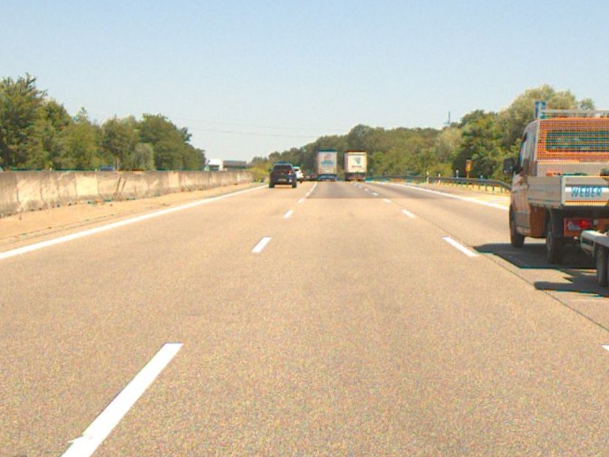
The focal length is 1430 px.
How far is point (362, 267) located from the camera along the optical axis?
69.2 feet

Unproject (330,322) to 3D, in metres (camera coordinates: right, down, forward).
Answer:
(0.26, 0.87, 13.89)

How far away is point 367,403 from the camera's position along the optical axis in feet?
30.3

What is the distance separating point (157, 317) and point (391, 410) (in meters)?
5.69

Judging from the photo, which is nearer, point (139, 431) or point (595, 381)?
point (139, 431)

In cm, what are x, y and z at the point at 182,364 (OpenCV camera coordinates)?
(-91, 97, 1091)

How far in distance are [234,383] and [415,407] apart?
5.19ft

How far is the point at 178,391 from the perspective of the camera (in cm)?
964

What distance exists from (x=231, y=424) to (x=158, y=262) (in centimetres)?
1364

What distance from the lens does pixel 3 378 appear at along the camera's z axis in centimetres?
1016

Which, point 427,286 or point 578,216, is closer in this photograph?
point 427,286

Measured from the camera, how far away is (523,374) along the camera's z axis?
10.5 m

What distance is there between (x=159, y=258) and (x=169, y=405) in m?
14.3

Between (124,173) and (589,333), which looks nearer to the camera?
(589,333)

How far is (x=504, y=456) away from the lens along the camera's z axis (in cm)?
753

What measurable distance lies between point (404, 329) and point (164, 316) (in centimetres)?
254

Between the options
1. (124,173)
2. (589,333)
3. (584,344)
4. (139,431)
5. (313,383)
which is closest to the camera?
(139,431)

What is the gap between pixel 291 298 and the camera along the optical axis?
16.2 metres

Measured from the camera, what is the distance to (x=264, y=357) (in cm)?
1132

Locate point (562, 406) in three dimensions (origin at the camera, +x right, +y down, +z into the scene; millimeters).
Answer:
(1667, 1094, 9231)

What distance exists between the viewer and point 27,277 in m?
19.1

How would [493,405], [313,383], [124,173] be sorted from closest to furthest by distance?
[493,405], [313,383], [124,173]

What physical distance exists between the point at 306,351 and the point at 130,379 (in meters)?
2.06
